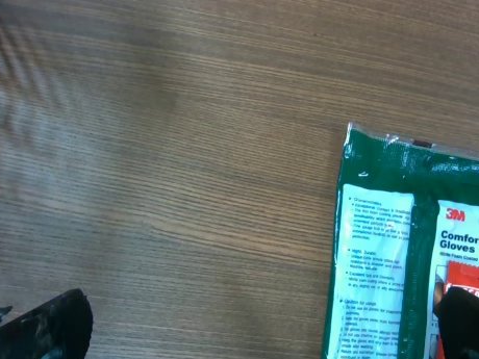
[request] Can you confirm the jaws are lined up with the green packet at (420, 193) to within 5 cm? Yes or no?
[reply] No.
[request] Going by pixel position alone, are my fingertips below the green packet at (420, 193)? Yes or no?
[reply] Yes.
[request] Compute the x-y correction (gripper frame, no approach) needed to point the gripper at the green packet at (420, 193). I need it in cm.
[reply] Right 11.0 cm and down 3.8 cm.
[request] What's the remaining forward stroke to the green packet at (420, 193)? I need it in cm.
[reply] About 14.6 cm.
